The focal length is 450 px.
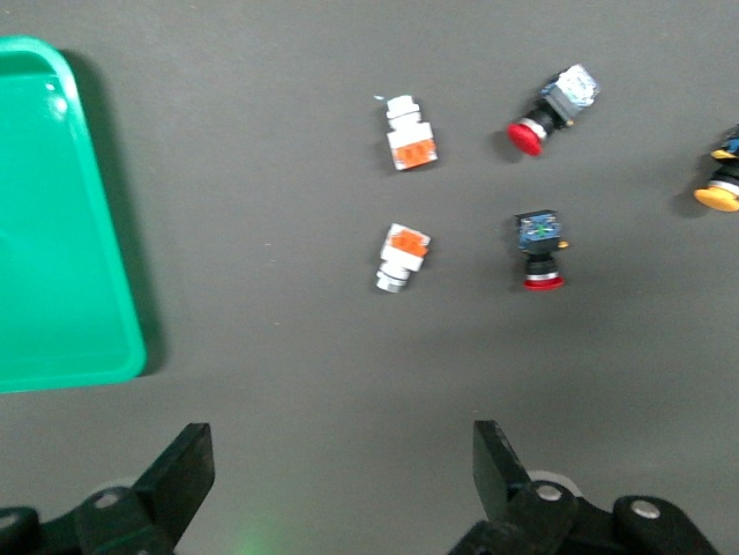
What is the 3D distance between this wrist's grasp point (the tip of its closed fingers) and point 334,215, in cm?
31.6

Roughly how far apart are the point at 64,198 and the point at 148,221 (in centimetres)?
8.5

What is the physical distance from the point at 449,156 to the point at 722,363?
385 mm

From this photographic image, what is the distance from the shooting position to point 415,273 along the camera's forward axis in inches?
18.42

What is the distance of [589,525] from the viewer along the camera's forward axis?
101 mm

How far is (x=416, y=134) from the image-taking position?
15.81 inches

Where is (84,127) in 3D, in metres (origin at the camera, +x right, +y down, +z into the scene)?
(-0.259, -0.139, 0.398)

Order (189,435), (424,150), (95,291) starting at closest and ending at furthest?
(189,435) < (424,150) < (95,291)

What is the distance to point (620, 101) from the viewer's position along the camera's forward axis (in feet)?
1.37

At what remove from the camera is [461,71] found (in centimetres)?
41.3

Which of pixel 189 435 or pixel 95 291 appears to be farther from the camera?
pixel 95 291

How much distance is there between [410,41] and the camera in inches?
15.99

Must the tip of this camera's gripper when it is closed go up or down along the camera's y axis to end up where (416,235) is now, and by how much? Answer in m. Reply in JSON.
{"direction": "up", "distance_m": 0.108}

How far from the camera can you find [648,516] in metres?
0.09

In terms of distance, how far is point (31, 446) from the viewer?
0.53m

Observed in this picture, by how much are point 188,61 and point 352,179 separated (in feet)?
0.61

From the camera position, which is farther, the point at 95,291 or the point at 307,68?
the point at 95,291

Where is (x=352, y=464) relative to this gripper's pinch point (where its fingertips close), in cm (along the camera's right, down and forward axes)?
(-1.4, 15.5, 36.9)

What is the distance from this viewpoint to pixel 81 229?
0.45 metres

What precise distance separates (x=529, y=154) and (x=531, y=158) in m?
0.01

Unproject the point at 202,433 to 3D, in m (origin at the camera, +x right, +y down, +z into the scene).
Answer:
(-0.055, 0.048, 0.143)

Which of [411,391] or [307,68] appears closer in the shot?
[307,68]

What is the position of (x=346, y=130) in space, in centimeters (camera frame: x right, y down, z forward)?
(-2.5, -14.6, 42.8)

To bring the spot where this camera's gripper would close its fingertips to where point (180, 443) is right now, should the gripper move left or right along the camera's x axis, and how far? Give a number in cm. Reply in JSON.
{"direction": "left", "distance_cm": 4.8}

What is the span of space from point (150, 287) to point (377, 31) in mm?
340

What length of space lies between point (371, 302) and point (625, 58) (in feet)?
1.09

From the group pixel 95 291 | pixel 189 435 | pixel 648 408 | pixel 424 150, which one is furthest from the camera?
pixel 648 408
